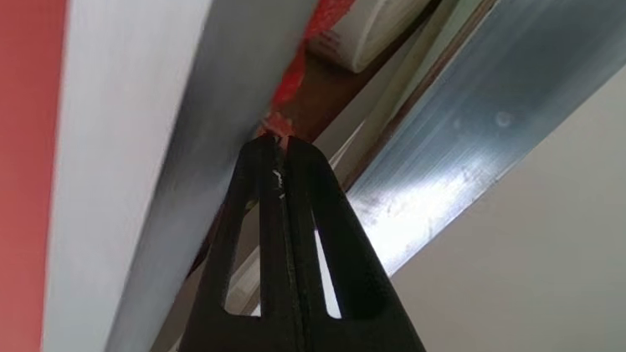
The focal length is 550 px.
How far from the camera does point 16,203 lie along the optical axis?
146 millimetres

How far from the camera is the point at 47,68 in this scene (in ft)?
0.360

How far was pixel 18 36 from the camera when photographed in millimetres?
108

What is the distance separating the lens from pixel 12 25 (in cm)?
10.7

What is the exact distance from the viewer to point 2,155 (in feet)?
0.443

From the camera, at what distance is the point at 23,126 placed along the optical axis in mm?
124
